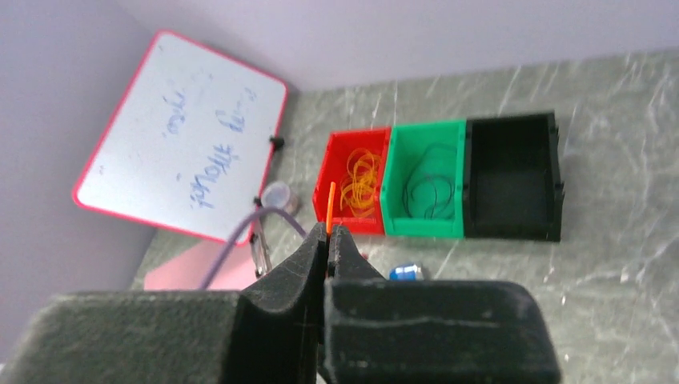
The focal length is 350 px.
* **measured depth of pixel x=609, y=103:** 54.4 cm
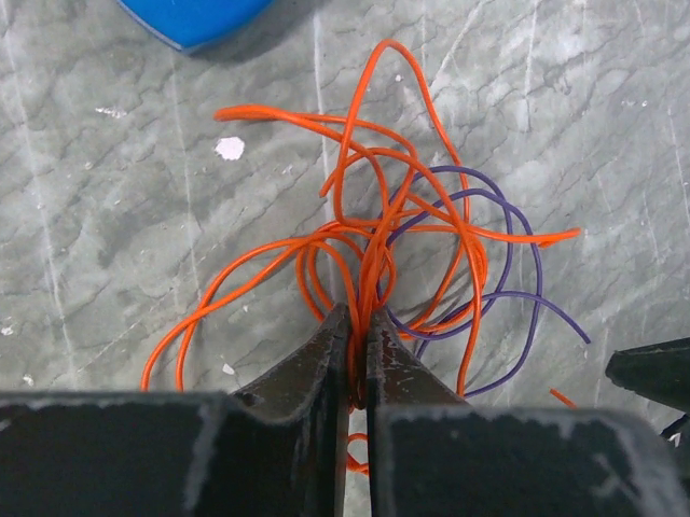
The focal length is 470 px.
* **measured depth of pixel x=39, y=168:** 12.2 cm
